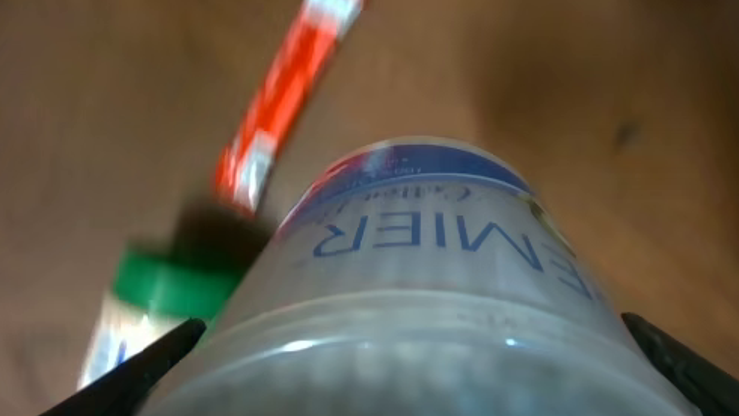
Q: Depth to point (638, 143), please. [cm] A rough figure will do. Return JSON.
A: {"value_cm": 29}
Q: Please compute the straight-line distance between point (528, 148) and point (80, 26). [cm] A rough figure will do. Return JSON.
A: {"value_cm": 29}
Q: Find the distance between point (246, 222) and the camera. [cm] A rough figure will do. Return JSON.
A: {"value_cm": 31}
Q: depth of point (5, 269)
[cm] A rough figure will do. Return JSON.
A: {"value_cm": 32}
